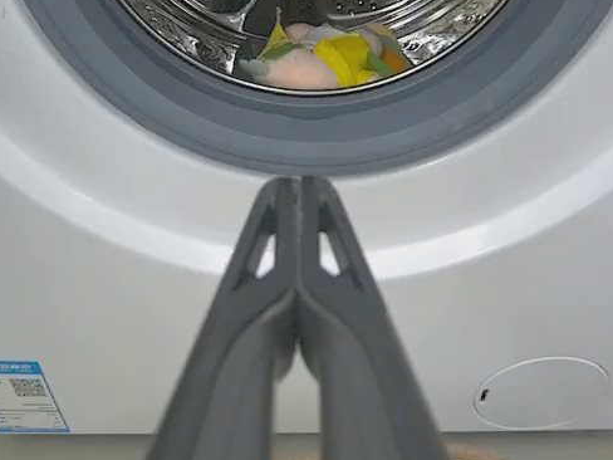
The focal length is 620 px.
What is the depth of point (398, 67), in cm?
44.8
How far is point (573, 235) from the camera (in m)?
0.411
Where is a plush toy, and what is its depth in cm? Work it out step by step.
Pixel: (324, 57)
Edge pixels: (256, 56), (405, 56)
Size in the image = 405 - 256 = 149 px
True size ≈ 11.0 cm
Depth = focal length × true size / size in the image = 620 × 11.0 / 149 = 45.8 cm
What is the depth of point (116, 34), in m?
0.385
